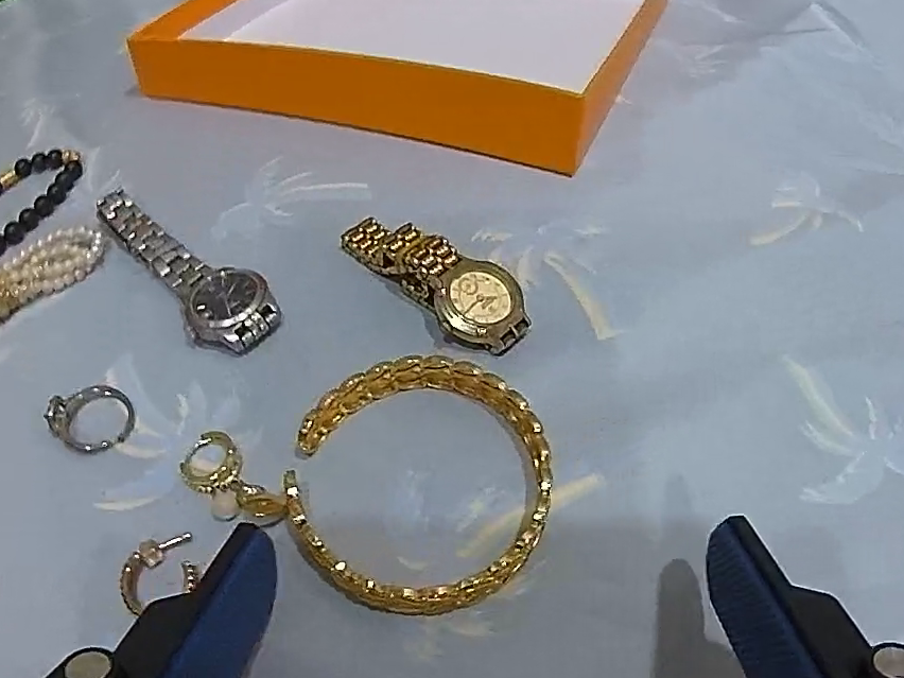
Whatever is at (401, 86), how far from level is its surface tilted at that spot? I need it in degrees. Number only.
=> 90
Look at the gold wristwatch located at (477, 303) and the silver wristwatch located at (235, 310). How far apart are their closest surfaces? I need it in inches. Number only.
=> 1
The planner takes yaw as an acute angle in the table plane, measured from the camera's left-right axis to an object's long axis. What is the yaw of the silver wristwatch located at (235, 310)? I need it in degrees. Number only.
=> 38
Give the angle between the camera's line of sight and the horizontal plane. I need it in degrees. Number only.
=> 49
